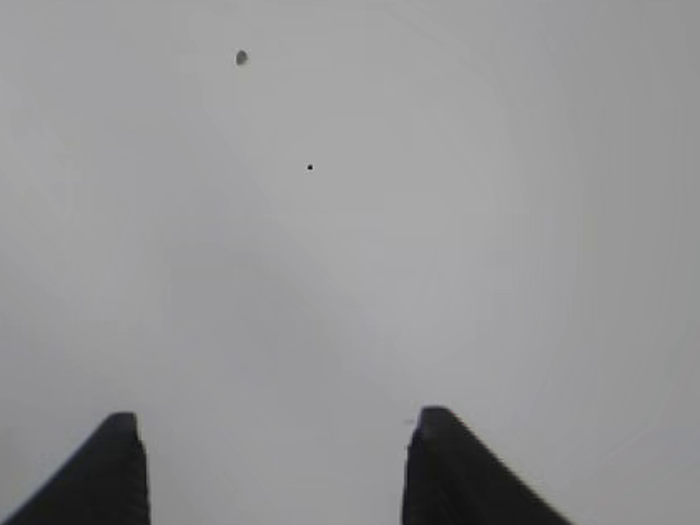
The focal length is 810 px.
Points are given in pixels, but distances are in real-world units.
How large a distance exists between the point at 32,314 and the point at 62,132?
8.1cm

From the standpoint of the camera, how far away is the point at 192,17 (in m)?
0.36

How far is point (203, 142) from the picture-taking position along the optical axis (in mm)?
362

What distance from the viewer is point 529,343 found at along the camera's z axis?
0.38 m

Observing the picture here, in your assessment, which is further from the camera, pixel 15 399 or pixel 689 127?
pixel 689 127

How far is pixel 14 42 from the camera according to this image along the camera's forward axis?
0.35m

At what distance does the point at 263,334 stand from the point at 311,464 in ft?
0.20

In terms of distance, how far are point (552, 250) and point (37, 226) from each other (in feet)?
0.77

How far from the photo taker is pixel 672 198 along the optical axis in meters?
0.40

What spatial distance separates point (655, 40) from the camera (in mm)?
401

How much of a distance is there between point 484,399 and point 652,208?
12.0cm

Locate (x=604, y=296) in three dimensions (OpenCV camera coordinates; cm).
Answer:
(11.7, 1.6, 39.0)

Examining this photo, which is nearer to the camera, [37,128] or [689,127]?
[37,128]

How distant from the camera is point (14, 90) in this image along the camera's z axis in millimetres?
349

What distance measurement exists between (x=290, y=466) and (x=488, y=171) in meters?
0.16

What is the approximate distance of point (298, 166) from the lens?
369mm

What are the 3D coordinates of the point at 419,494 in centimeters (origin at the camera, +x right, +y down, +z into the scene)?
(0.9, 3.0, 10.8)

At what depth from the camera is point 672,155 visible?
1.310 ft

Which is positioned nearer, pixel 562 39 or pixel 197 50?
pixel 197 50

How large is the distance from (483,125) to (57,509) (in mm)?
325

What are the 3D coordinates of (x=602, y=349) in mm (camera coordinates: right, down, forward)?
(116, 40, 389)
